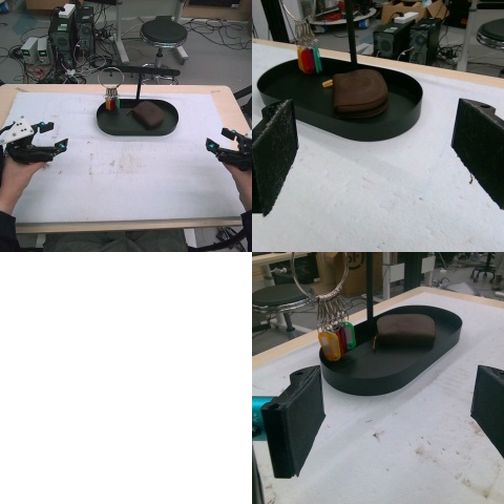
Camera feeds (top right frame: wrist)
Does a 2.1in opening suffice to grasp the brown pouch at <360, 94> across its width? No
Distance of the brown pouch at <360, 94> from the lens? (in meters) From where the picture was taken, the brown pouch at <360, 94> is about 0.338m away.
